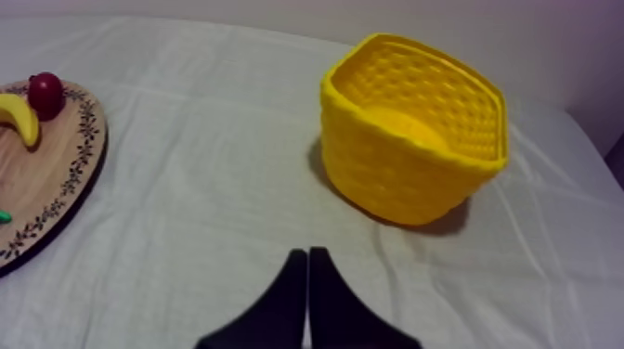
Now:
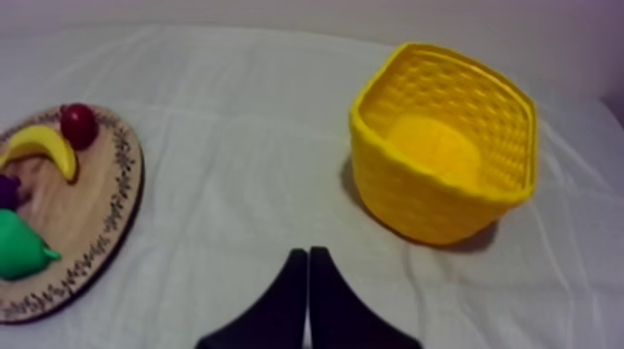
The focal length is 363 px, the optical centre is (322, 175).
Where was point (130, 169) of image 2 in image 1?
[93, 138]
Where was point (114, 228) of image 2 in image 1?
[71, 192]
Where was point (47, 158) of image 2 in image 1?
[10, 126]
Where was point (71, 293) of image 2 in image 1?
[18, 255]
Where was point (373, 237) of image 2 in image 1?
[341, 215]
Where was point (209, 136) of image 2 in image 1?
[176, 114]
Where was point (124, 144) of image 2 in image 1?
[90, 115]
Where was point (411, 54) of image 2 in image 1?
[382, 45]
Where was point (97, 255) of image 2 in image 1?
[49, 218]
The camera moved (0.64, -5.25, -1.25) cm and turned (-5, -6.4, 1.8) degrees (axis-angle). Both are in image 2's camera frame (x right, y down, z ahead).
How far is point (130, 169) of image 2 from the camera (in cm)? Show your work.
Match in image 1: (93, 138)
Lens distortion: too large to triangulate
Depth ≈ 34.3 cm
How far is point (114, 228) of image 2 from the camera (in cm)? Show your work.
Match in image 1: (71, 192)
Lens distortion: too large to triangulate
Depth ≈ 29.9 cm
